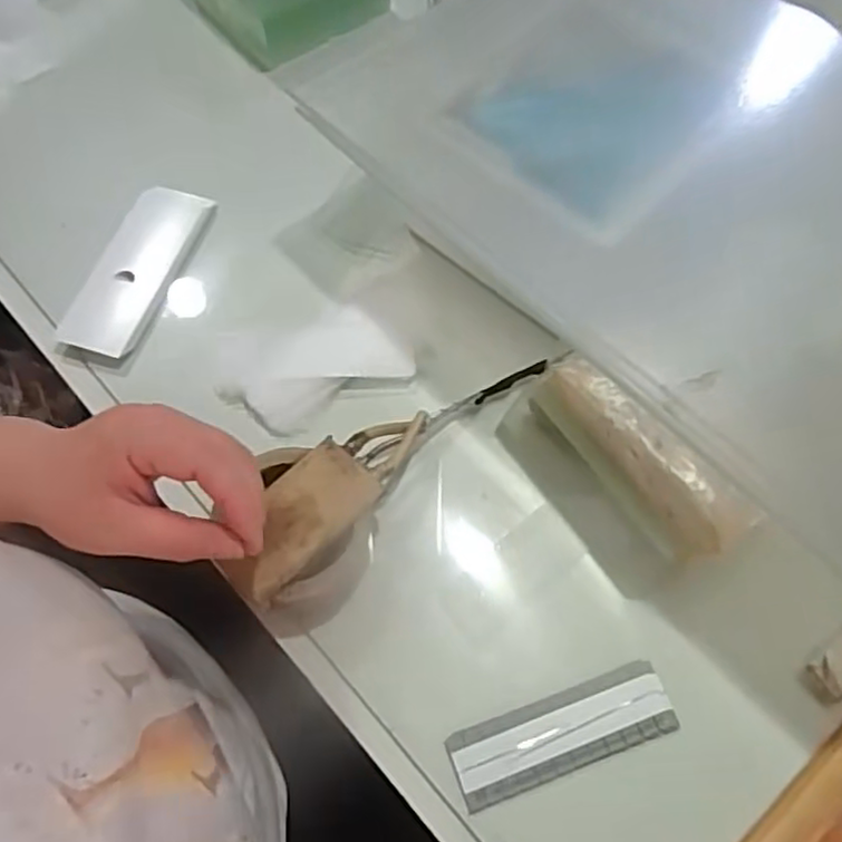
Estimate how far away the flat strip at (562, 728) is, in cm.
42.1
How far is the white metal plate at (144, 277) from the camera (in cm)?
55.5
